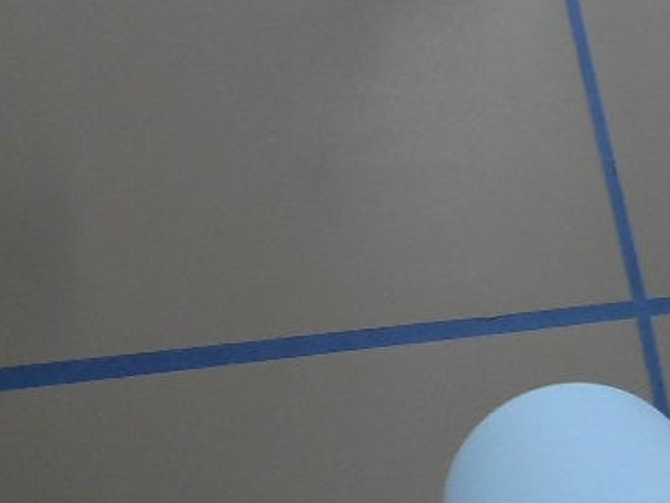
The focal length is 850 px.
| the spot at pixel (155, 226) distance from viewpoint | 0.412m |
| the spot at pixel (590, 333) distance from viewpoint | 0.461m |
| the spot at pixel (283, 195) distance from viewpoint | 0.433m |
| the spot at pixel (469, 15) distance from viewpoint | 0.490m |
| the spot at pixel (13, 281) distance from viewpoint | 0.390m |
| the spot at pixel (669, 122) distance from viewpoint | 0.511m |
